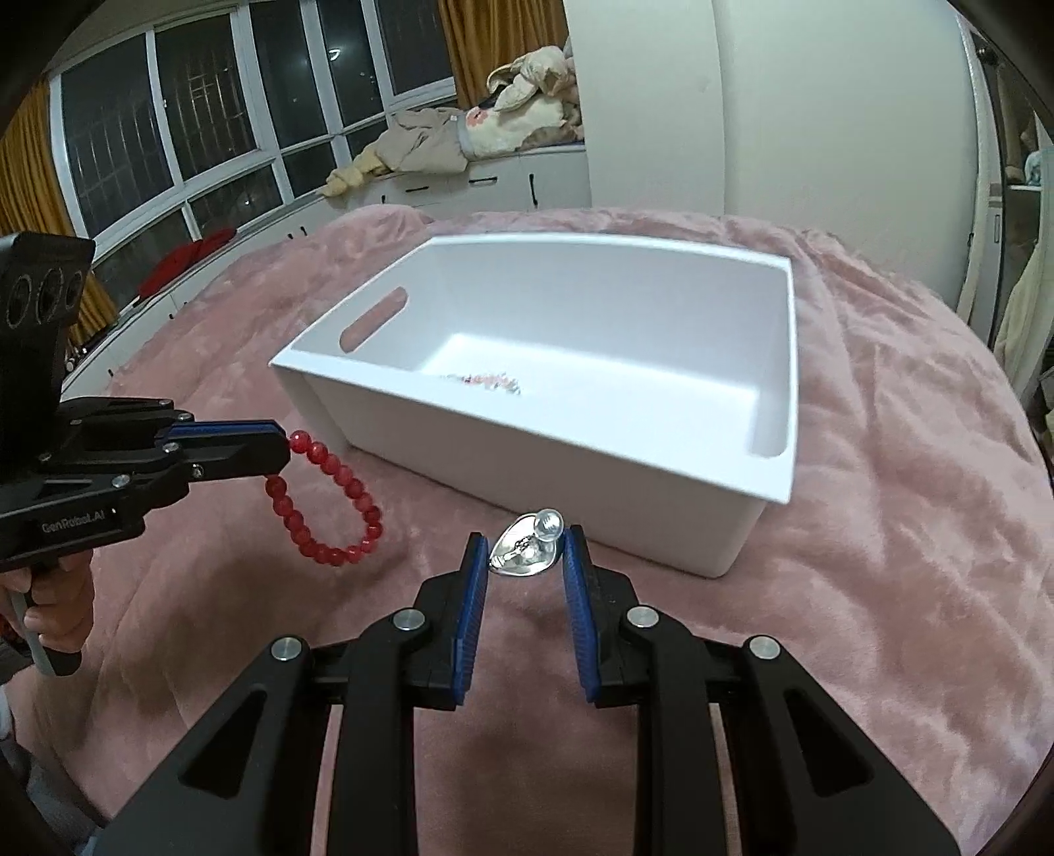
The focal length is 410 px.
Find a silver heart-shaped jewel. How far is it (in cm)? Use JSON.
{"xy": [527, 557], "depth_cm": 11.8}
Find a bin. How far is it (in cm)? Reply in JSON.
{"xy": [659, 519], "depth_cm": 15.7}
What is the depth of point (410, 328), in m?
0.335
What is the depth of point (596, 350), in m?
0.312
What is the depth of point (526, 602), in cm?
18.6
